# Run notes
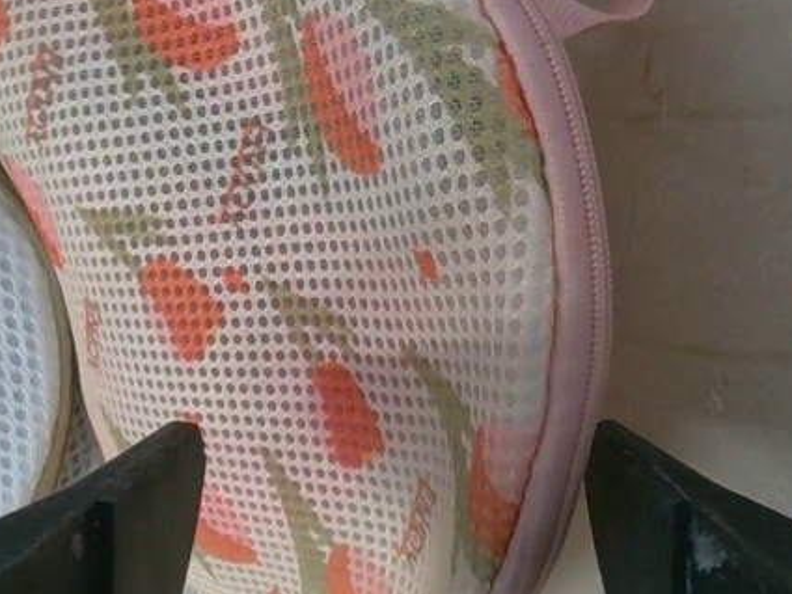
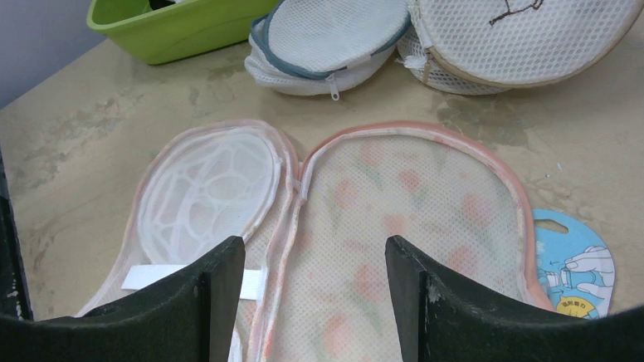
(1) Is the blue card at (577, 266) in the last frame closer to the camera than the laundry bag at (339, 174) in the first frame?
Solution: no
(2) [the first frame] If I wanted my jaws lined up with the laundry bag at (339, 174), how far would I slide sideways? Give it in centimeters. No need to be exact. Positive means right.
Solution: -1
